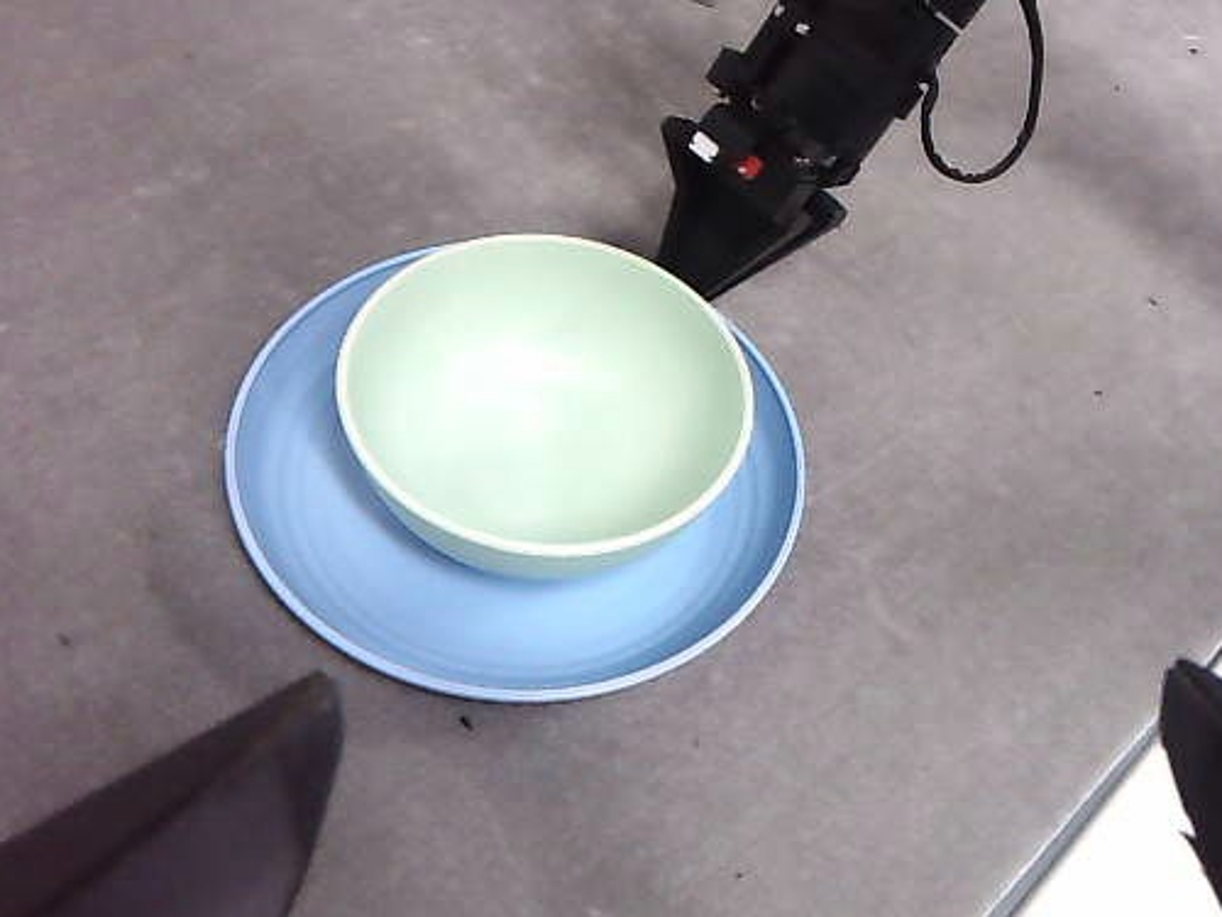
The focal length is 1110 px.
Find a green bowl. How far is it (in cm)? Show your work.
Position in the image: (546, 404)
Edges: (374, 483), (715, 313)
Apparent span = √((715 − 374)² + (483 − 313)²) = 381 px
True span ≈ 13.7 cm
Distance = focal length × true span / apparent span = 1110 × 13.7 / 381 = 39.9 cm
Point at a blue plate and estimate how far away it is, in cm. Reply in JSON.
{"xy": [448, 627], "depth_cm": 36.9}
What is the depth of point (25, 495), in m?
0.37
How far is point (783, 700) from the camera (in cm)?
38.5
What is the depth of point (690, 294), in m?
0.42
